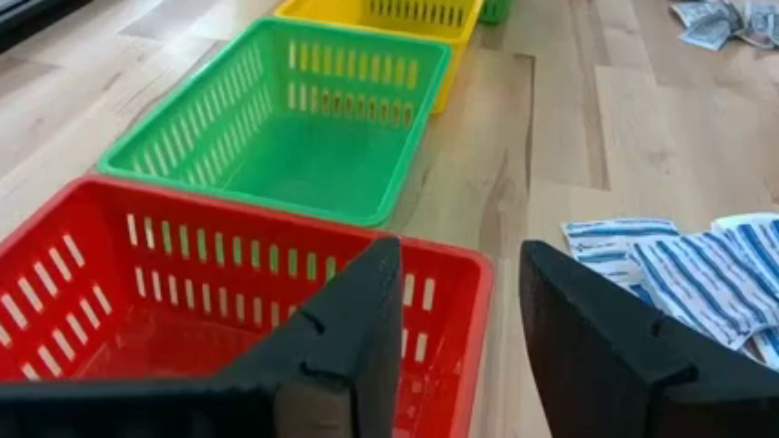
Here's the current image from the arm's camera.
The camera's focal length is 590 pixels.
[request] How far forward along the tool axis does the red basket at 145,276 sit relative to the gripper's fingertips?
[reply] 5 inches
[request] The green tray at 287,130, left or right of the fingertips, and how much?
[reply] left 4 inches
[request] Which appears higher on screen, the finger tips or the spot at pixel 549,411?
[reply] the finger tips
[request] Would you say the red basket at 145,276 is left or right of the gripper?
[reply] left
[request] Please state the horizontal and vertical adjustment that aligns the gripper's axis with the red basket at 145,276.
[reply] left 5 inches / down 3 inches
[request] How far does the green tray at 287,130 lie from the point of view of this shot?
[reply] 15 inches
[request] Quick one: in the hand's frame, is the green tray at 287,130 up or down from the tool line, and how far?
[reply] down 2 inches
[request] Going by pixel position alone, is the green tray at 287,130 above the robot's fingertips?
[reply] yes
